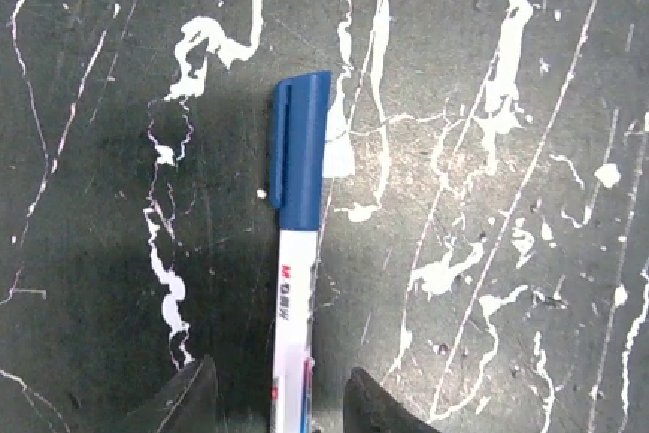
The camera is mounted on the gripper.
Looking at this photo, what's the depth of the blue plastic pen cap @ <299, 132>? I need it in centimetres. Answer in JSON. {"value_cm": 14.8}
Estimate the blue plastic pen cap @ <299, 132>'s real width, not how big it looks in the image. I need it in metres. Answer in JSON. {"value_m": 0.014}
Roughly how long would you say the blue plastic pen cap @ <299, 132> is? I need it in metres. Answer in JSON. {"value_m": 0.038}
